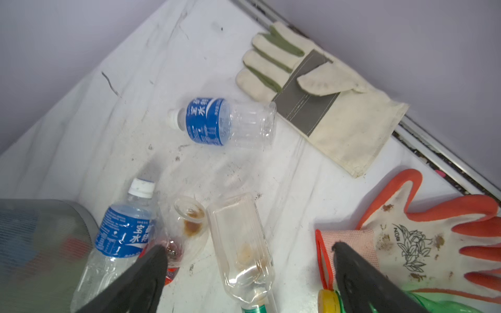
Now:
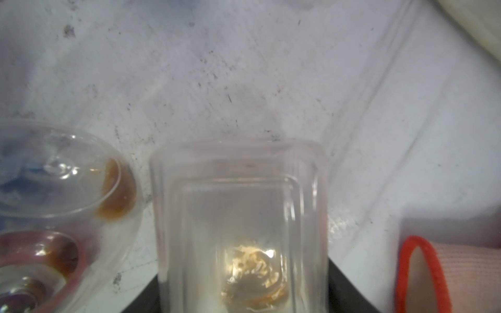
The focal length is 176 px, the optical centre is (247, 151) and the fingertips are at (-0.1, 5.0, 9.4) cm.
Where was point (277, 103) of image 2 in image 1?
[258, 180]
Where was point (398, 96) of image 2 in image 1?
[303, 174]
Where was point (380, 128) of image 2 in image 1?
[298, 187]
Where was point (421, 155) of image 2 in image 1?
[316, 196]
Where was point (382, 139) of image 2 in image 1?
[300, 191]
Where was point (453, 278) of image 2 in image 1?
[327, 242]
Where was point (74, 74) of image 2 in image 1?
[178, 174]
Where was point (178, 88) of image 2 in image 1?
[219, 177]
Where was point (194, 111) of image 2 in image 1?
[226, 185]
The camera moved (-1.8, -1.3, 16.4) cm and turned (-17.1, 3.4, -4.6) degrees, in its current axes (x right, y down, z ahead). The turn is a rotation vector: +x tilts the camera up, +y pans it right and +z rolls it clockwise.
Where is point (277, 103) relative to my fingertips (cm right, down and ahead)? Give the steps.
In image 1: (258, 180)
Lens distortion: small
Corrected for the turn = (258, 180) rotated by (17.1, -3.4, 4.6) degrees = (247, 127)
Shift in x = 247 - 277 = -30 px
Pixels from centre = 247 - 247 = 0 px
Depth = (focal length × move right - pixels from centre × move ahead) / shift = (176 × (-1.8) - 0 × 16.4) / (-30) = (-316.8 - 0) / (-30) = -316.8 / (-30) = 10.6 cm
Right of the camera ≈ 1.8 cm
Down from the camera ≈ -2.7 cm
From the fingertips = (right, down, depth) - fingertips = (1.8, -2.7, 10.6) - (-0.1, 5.0, 9.4) = (1.9, -7.7, 1.2) cm
Is that point where the fingertips would close? no
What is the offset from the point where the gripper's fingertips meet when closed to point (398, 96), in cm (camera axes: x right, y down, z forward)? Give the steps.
In image 1: (303, 174)
Lens distortion: small
Corrected for the turn = (303, 174) rotated by (17.1, -3.4, 4.6) degrees = (292, 125)
Shift in x = 292 - 398 = -106 px
Pixels from centre = 292 - 247 = 45 px
Depth = (focal length × move right - pixels from centre × move ahead) / shift = (176 × (-1.8) - 45 × 16.4) / (-106) = (-316.8 - 738) / (-106) = -1054.8 / (-106) = 10.0 cm
Right of the camera ≈ 8.6 cm
Down from the camera ≈ -2.9 cm
From the fingertips = (right, down, depth) - fingertips = (8.6, -2.9, 10.0) - (-0.1, 5.0, 9.4) = (8.7, -7.9, 0.6) cm
Is that point where the fingertips would close? no
